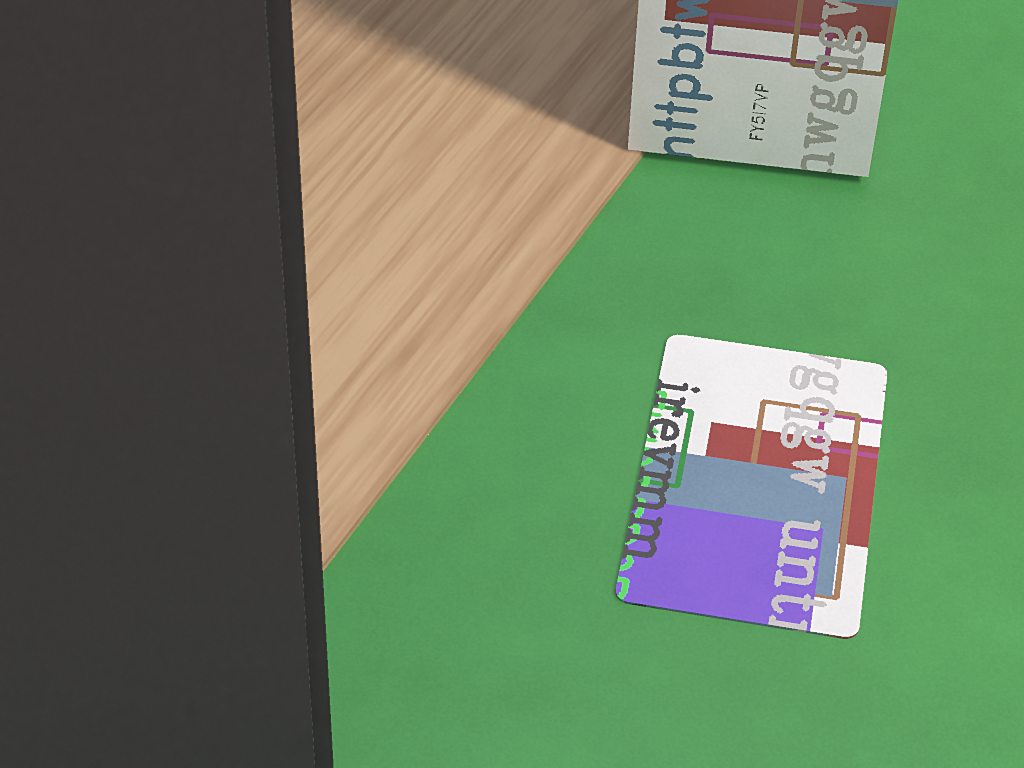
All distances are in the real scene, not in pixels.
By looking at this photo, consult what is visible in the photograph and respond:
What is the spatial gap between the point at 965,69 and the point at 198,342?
355 mm

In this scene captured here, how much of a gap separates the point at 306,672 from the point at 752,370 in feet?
0.613

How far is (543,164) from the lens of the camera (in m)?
0.620

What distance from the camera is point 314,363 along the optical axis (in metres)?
0.567

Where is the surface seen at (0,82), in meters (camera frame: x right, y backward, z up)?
(-0.069, -0.319, 0.041)

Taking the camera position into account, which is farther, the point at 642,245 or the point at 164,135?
the point at 642,245

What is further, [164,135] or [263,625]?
[263,625]

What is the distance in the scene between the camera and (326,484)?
1.770 ft

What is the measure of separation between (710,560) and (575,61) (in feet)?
0.592

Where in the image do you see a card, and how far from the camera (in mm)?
(756, 487), 544 mm

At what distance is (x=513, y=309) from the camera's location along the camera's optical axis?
58.1cm

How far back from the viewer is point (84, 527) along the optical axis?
1.265ft

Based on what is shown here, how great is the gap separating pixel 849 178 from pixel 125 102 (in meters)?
0.331

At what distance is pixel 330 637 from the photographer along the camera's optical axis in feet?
1.677

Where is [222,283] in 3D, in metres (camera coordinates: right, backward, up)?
(-0.043, -0.350, 0.015)

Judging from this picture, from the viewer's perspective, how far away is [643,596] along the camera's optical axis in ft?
1.706

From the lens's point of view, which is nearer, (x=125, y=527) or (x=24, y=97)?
(x=24, y=97)

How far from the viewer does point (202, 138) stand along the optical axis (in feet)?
1.082
